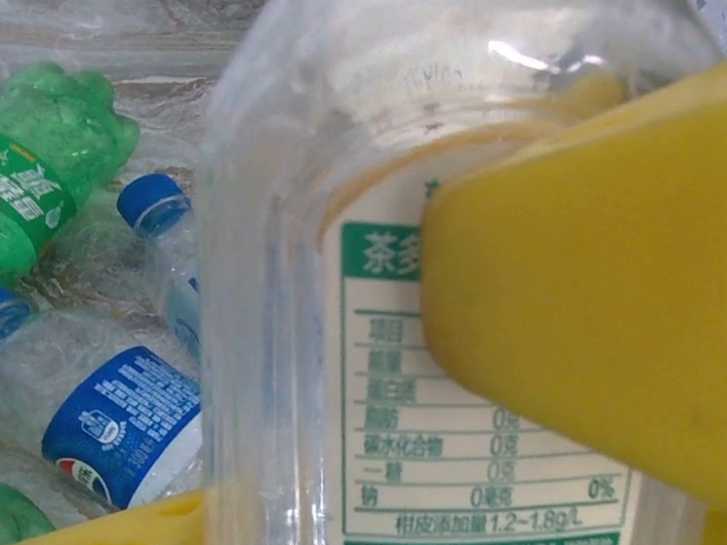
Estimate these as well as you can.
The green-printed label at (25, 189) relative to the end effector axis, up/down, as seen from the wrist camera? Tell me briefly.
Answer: Approximately 1.8 cm up.
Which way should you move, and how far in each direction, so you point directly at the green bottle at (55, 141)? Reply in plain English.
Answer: 17.5 cm to the left and 3.4 cm up in the gripper's frame.
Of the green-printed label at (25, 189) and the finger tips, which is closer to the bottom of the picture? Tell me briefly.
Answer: The finger tips are nearer the bottom of the picture than the green-printed label at (25, 189).
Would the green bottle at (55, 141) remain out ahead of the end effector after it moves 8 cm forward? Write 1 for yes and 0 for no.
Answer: 1
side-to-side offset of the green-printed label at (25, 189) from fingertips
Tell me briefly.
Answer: Looks like 17.7 cm to the left.
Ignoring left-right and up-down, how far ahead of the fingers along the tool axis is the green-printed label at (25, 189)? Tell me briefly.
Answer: Approx. 16.0 cm.
